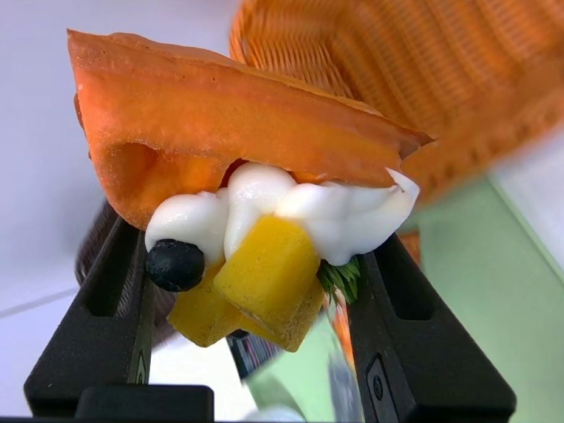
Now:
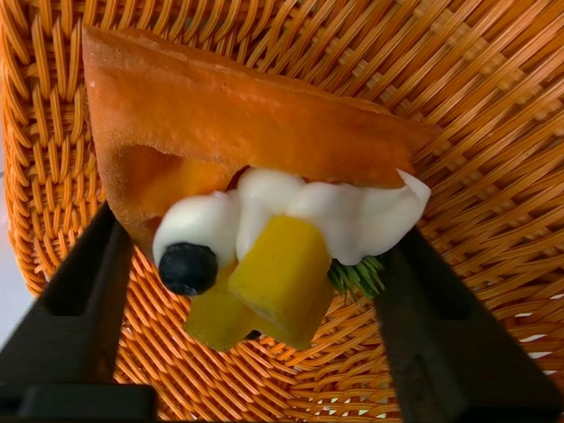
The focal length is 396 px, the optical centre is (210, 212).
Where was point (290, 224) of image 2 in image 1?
moved
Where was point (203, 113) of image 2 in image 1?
moved
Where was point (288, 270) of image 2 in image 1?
moved
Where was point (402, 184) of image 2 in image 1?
moved
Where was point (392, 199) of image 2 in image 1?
moved
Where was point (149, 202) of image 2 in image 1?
moved
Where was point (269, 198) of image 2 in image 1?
moved
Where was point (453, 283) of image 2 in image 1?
on the gripper
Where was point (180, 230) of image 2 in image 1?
moved
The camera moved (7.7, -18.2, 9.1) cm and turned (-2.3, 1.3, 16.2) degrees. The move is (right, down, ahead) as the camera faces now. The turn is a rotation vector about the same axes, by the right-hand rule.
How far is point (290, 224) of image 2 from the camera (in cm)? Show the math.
In image 1: it moved, so can't triangulate
Estimated depth ≈ 8.2 cm
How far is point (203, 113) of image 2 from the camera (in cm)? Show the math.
In image 1: it moved, so can't triangulate
Estimated depth ≈ 8.1 cm
